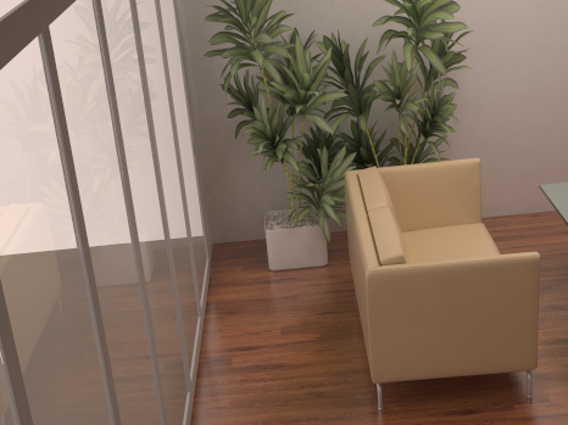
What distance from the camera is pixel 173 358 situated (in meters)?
5.34

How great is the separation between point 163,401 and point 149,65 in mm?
1776

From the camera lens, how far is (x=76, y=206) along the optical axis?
3362 millimetres

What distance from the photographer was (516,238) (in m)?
7.92

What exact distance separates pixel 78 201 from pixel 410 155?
186 inches

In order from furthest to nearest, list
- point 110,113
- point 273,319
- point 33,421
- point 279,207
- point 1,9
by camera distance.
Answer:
point 279,207
point 273,319
point 110,113
point 1,9
point 33,421

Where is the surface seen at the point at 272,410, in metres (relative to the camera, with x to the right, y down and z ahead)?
(-0.06, 1.08, 5.80)

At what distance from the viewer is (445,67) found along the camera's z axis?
7.64 meters

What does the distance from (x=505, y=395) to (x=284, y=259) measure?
7.84 ft

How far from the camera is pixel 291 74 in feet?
23.8

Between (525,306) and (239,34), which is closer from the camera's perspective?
(525,306)

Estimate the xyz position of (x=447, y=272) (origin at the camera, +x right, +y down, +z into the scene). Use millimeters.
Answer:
(816, 302, 5458)

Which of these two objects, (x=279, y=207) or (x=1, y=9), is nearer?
(x=1, y=9)

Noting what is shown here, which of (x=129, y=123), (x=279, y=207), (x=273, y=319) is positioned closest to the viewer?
(x=129, y=123)

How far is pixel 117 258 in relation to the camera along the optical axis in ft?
13.3

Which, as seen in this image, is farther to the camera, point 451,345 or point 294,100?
point 294,100

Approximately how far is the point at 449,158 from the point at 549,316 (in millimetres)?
1946

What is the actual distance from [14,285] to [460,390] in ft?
12.3

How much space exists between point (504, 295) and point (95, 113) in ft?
8.20

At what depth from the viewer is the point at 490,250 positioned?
6596mm

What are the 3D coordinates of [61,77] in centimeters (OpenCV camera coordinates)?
(-69, -42, 340)

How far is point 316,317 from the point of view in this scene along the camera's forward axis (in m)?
6.93

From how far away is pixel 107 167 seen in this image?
4.05 meters
